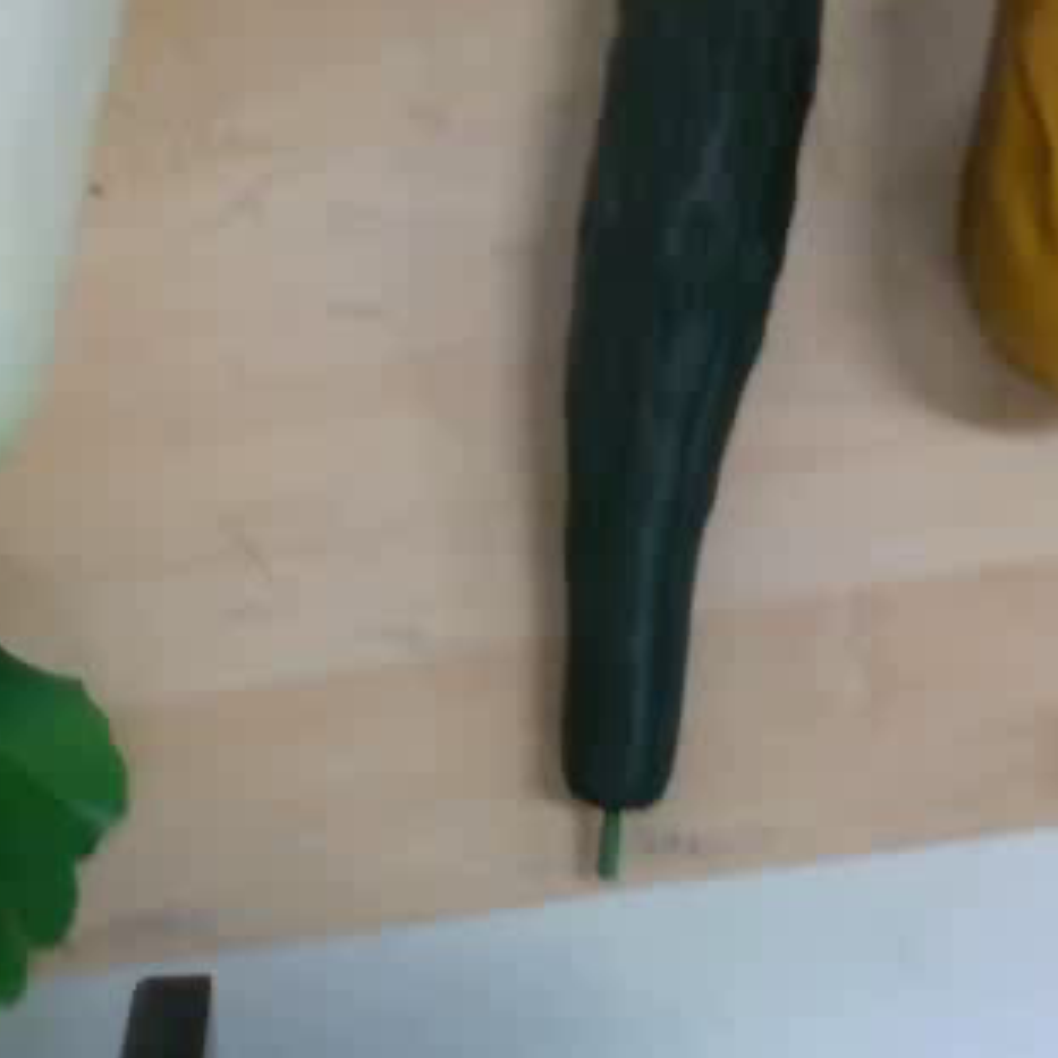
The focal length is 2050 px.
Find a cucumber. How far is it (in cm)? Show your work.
Position in the image: (716, 59)
Endpoints: (565, 404), (730, 433)
Span in pixels = sqrt((730 - 565)^2 + (433 - 404)^2) = 168 px
Real span: about 2.7 cm
Depth = focal length * real span / span in pixels = 2050 * 2.7 / 168 = 32.9 cm
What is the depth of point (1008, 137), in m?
0.316
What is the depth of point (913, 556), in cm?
35.3
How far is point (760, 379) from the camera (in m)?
0.358
